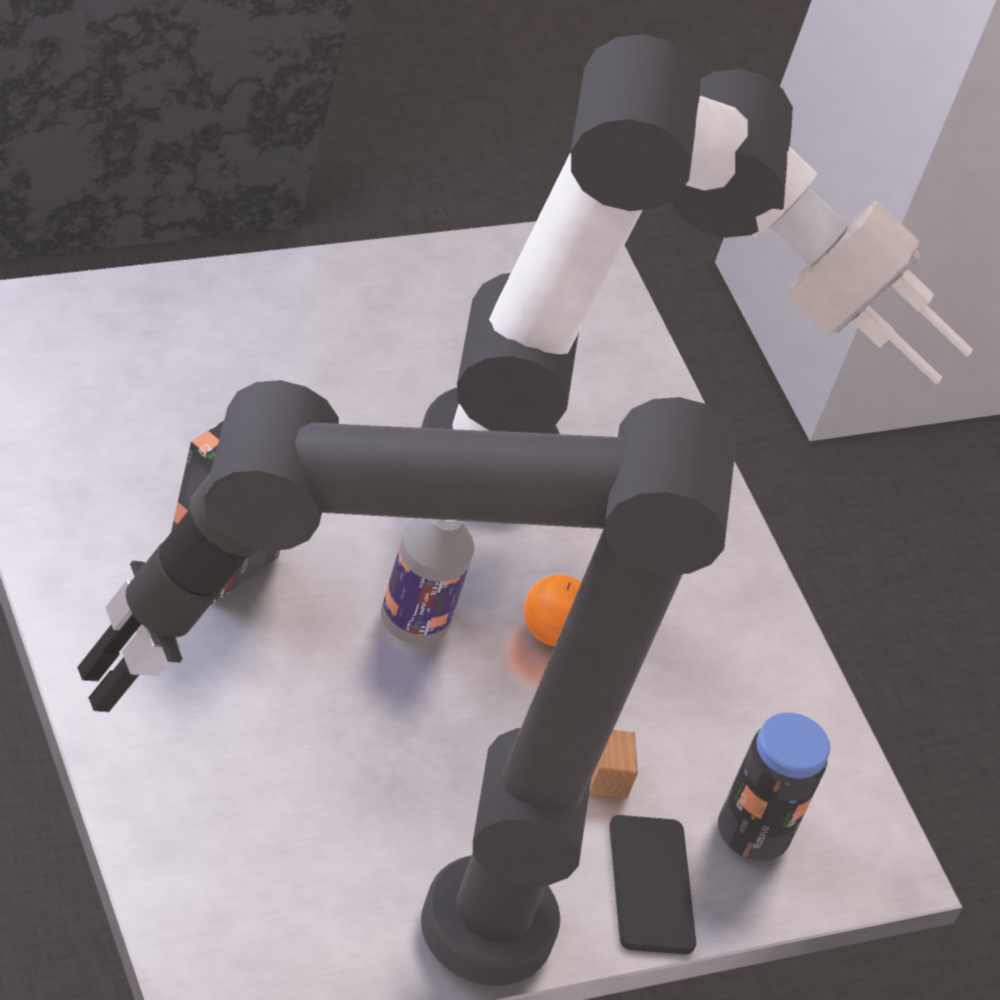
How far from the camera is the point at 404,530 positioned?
3.144 m

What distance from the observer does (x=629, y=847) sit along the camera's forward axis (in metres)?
3.090

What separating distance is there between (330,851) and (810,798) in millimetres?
433

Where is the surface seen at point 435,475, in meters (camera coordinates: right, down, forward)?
(-0.049, -0.019, 2.591)

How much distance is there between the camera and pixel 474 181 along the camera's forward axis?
4.910m

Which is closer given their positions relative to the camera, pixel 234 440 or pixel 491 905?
pixel 234 440

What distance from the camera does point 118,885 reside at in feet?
9.695

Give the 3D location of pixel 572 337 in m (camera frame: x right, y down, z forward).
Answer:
(0.068, -0.153, 3.212)

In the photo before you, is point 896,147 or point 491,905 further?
point 896,147

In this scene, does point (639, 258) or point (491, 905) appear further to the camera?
point (639, 258)

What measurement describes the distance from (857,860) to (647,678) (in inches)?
10.47

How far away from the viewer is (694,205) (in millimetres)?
3162

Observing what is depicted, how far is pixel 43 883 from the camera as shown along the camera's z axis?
396.9 cm

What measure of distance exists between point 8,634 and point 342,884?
50.75 inches

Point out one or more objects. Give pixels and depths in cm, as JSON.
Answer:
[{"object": "jar", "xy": [774, 786], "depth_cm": 303.4}, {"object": "phone", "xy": [652, 884], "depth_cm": 306.8}]

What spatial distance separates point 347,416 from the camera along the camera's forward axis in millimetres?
3374

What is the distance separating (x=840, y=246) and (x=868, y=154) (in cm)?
131.9

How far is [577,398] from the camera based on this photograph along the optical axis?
3.459m
